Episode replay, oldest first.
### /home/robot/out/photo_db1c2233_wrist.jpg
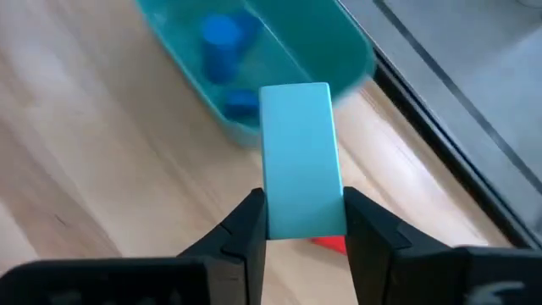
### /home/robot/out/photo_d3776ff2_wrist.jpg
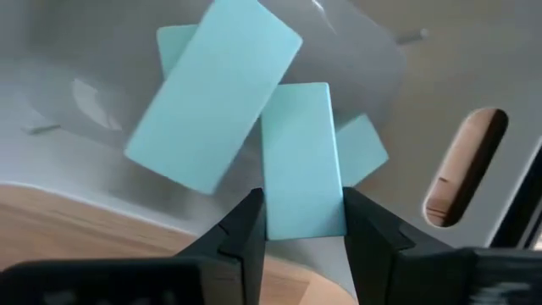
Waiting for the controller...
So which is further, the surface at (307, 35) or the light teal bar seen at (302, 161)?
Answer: The surface at (307, 35), it's more distant.
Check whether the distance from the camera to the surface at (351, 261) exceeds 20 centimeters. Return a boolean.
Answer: False
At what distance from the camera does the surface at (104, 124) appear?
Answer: About 13.3 centimeters from the camera.
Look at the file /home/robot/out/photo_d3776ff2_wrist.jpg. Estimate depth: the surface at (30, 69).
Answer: The surface at (30, 69) sits about 12.1 centimeters away.
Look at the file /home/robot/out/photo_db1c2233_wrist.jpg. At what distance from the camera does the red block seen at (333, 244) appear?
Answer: Maybe 24.9 centimeters.
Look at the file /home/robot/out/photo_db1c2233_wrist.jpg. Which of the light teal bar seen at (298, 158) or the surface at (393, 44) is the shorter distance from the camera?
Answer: Should be the light teal bar seen at (298, 158).
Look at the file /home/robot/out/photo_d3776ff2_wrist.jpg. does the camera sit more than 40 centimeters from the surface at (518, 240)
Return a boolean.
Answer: False
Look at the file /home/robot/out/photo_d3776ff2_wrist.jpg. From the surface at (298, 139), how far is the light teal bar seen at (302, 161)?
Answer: I get 0.8 centimeters.
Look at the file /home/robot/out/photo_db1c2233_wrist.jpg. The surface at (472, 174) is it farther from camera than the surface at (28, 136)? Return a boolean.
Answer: True
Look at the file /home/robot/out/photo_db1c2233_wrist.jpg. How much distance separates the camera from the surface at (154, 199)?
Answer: 23.5 centimeters from the camera.
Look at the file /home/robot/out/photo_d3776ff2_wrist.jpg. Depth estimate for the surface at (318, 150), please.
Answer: Depth: 9.9 centimeters.
